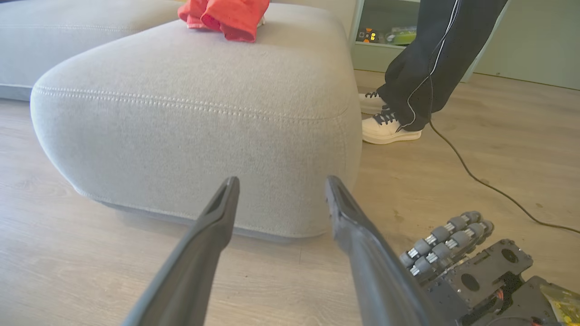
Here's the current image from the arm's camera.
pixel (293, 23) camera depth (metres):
0.550
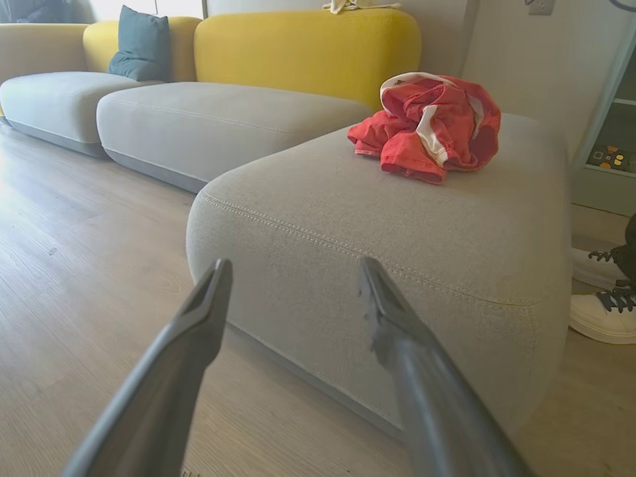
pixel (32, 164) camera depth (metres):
1.416
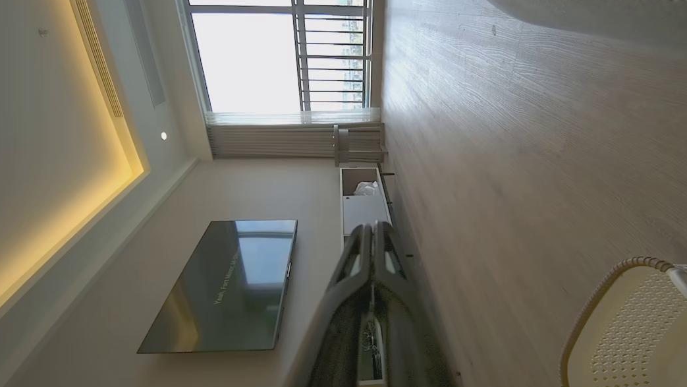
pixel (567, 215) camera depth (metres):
0.654
